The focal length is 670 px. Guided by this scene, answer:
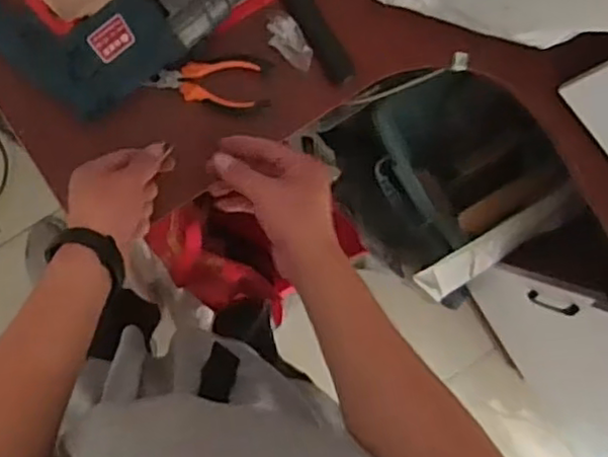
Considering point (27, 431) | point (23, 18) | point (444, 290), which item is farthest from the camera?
point (444, 290)

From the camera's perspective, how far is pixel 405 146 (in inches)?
48.58

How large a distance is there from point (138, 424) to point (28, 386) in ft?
0.258

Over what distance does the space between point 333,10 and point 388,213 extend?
0.639 metres

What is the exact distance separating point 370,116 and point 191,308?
19.75 inches

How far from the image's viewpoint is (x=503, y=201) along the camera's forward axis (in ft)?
3.898

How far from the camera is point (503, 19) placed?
0.625 meters

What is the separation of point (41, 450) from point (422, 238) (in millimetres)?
933

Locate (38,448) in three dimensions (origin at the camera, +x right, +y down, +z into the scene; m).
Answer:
(-0.181, 0.148, 0.456)

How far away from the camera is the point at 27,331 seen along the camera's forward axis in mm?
459

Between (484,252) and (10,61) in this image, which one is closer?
(10,61)

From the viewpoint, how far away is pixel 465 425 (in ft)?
1.679

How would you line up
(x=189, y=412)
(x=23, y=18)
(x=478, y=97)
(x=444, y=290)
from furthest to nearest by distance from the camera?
(x=444, y=290), (x=478, y=97), (x=23, y=18), (x=189, y=412)

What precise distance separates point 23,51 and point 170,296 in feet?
2.363

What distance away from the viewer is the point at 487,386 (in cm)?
170.4

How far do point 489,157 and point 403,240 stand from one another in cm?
24.5

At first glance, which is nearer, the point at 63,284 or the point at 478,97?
the point at 63,284

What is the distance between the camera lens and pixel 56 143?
2.067 feet

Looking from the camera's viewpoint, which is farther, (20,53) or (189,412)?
(20,53)

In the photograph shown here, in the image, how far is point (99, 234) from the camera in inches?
20.76

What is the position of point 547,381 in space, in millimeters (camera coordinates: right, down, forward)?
(463, 287, 1384)

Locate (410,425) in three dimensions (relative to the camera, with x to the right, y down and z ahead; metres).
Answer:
(0.075, 0.141, 0.517)

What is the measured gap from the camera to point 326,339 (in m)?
0.552
